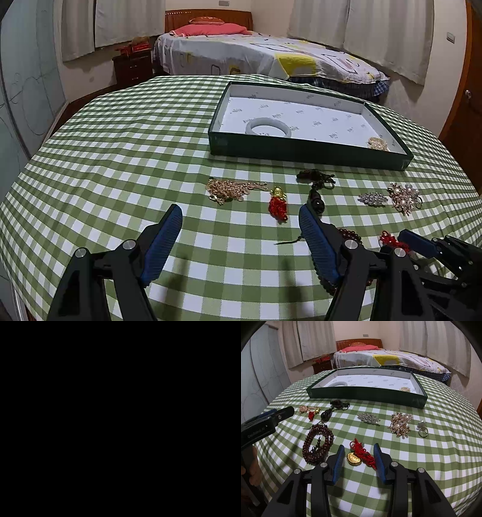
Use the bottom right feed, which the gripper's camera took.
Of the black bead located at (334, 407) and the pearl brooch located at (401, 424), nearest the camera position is the pearl brooch.
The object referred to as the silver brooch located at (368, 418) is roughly 4.3cm long.
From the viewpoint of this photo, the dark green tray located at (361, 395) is 20.2cm away.
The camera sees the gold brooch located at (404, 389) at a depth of 20.5cm.
